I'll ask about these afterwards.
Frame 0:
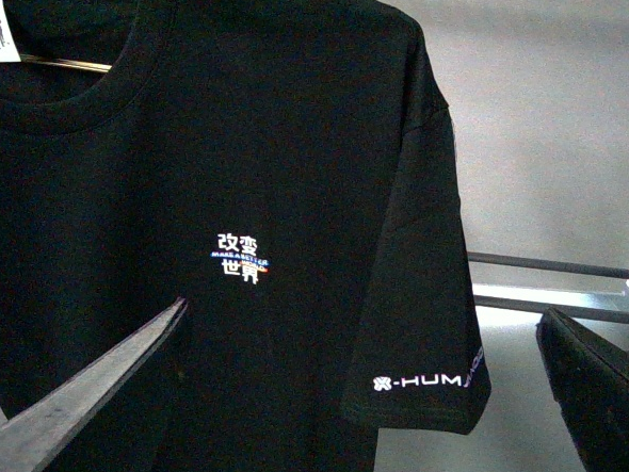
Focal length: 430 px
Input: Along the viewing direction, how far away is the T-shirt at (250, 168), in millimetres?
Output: 292 millimetres
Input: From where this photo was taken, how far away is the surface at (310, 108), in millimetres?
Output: 275 millimetres
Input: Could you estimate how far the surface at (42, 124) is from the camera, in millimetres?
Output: 253 millimetres
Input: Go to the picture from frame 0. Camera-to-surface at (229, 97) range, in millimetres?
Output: 267 millimetres
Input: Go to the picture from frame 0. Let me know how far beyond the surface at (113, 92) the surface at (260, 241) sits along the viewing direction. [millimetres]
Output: 72 millimetres
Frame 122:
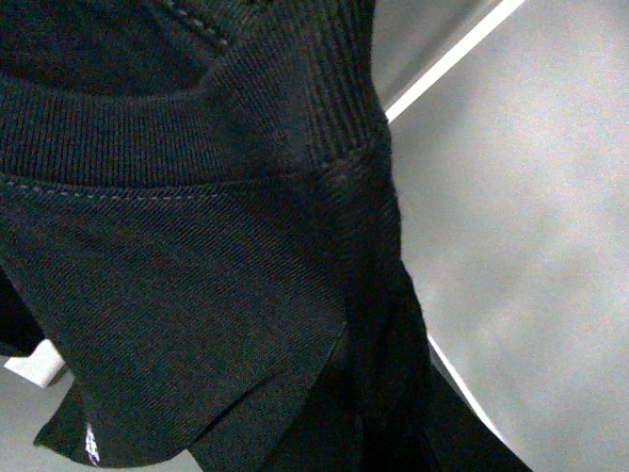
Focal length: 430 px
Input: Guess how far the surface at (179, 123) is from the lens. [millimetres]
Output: 91 millimetres
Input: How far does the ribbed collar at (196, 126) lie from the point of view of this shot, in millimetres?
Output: 90 millimetres
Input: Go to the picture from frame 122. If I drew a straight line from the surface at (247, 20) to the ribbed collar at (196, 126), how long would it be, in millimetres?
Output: 24 millimetres
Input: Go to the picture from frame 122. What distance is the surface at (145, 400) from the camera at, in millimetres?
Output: 112 millimetres
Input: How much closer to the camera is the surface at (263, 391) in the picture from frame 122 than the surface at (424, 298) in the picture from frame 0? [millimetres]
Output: 190 millimetres
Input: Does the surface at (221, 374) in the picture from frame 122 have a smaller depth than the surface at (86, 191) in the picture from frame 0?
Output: yes
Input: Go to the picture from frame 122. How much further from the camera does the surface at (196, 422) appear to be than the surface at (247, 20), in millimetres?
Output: 35 millimetres
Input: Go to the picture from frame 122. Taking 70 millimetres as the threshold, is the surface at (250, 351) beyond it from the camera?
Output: yes
